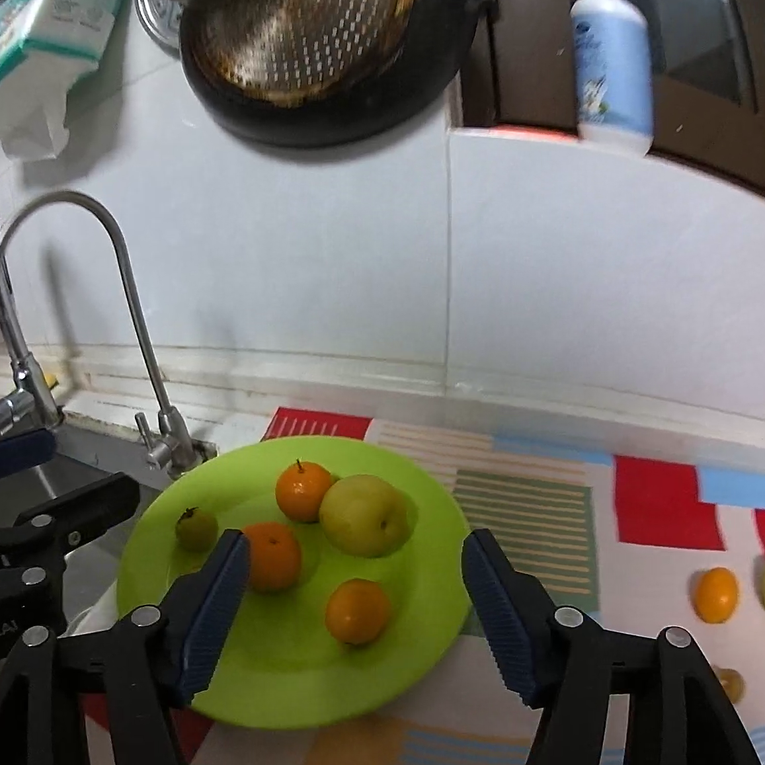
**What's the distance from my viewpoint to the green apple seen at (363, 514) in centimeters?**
22.1 cm

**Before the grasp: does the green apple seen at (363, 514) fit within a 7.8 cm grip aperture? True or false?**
true

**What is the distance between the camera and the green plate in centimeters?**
17.4 cm

